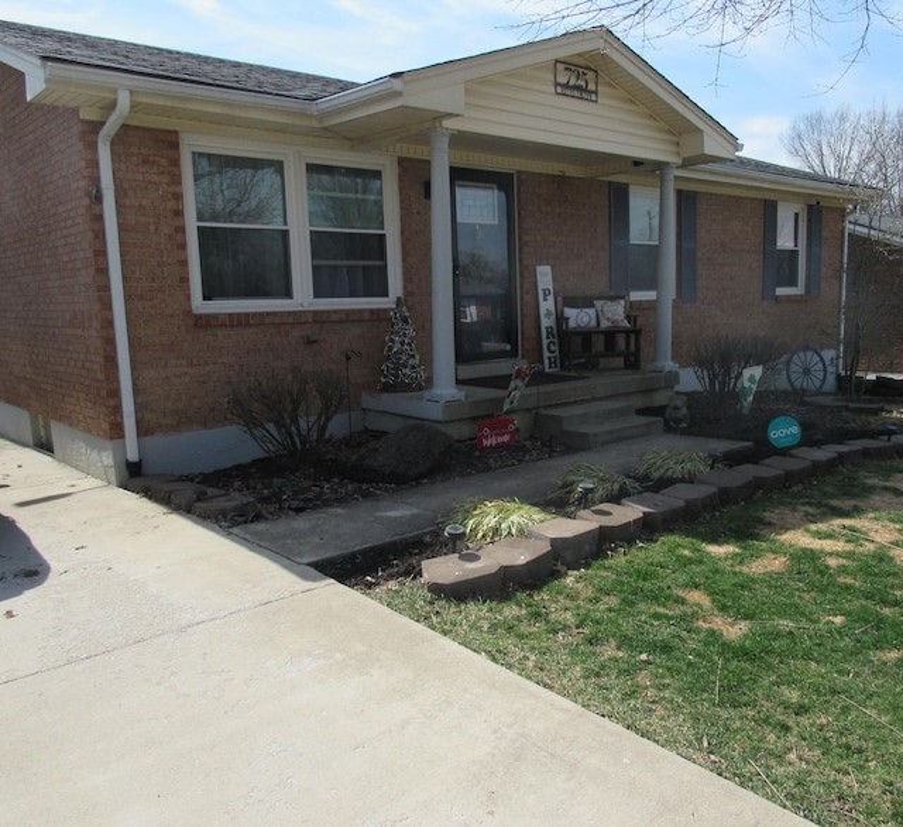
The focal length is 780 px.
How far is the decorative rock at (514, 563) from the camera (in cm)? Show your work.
Opposite edges: (481, 553), (552, 553)
True span ≈ 38.0 cm
Span in pixels = 552 − 481 = 71 px
Depth = focal length × true span ÷ span in pixels = 780 × 38.0 ÷ 71 = 417.5 cm
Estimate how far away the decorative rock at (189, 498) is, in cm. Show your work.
Opposite edges: (168, 495), (207, 495)
True span ≈ 28.2 cm
Span in pixels = 207 − 168 = 39 px
Depth = focal length × true span ÷ span in pixels = 780 × 28.2 ÷ 39 = 564.0 cm
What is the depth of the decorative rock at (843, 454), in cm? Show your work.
Opposite edges: (821, 449), (861, 447)
True span ≈ 36.1 cm
Span in pixels = √((861 − 821)² + (449 − 447)²) = 40 px
Depth = focal length × true span ÷ span in pixels = 780 × 36.1 ÷ 40 = 704.0 cm
